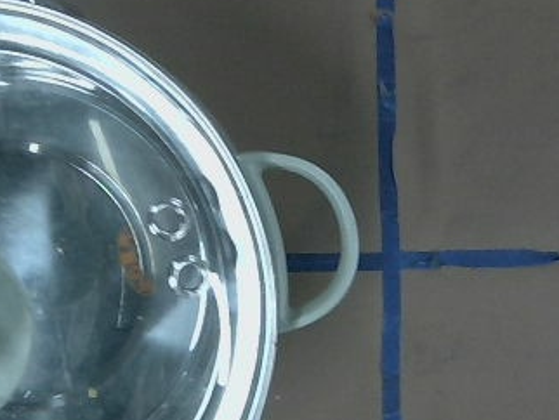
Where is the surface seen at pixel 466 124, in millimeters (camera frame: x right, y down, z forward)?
(100, -46, 442)

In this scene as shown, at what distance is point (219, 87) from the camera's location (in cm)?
43.0

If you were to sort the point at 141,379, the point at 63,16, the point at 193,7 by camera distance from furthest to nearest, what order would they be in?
the point at 193,7, the point at 141,379, the point at 63,16

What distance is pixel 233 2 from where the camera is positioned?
0.43m

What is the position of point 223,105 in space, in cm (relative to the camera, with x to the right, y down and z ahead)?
(-3.0, -5.7, 43.1)

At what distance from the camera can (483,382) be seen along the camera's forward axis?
452 millimetres

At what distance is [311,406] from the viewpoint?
1.461ft

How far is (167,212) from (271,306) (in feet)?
0.30

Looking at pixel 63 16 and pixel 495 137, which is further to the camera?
pixel 495 137

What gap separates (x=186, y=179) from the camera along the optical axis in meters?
0.33

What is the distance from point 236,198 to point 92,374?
14.2 cm

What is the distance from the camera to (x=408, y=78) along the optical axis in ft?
1.44

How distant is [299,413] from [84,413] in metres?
0.12

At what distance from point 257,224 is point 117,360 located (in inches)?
5.12

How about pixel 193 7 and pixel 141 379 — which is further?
pixel 193 7

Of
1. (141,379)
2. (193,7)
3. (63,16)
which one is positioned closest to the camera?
(63,16)

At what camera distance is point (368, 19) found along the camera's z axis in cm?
43.4

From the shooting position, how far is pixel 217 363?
0.32 meters

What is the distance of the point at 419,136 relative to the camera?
44.0cm

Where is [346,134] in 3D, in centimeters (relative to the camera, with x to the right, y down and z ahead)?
(3.6, -4.1, 43.7)

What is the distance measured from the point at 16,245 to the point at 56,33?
0.417 feet

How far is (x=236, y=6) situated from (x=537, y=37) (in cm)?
16.1
